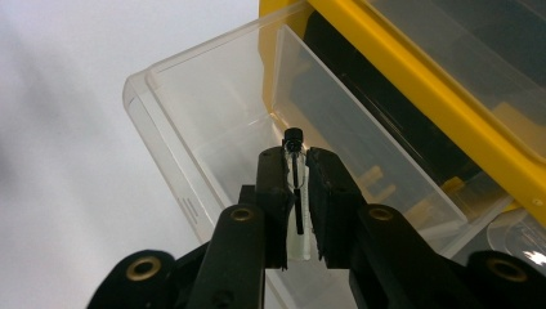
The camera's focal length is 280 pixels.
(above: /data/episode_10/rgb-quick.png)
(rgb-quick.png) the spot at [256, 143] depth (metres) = 0.219
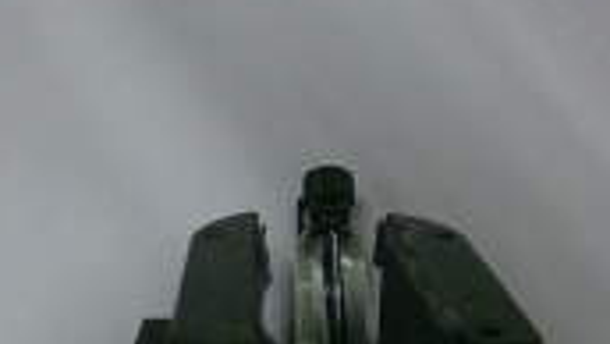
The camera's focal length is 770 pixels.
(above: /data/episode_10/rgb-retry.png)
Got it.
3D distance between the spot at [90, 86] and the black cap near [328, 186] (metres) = 0.058
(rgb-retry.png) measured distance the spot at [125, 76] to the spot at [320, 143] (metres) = 0.037
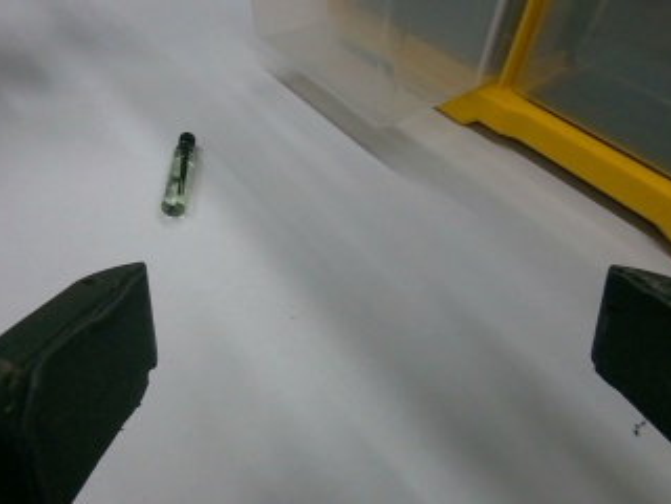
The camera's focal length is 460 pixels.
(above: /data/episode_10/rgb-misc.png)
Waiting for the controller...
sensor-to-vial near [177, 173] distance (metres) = 0.209
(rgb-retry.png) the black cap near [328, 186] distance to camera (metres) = 0.100
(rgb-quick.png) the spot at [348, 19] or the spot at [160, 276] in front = spot at [160, 276]
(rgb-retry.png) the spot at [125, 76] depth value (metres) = 0.139
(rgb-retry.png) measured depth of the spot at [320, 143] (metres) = 0.134
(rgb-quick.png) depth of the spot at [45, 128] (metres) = 0.210
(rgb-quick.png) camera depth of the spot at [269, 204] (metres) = 0.076
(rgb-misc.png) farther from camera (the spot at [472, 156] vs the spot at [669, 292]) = spot at [472, 156]
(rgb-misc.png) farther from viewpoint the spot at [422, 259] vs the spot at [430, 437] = spot at [422, 259]
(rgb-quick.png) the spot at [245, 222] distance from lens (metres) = 0.068
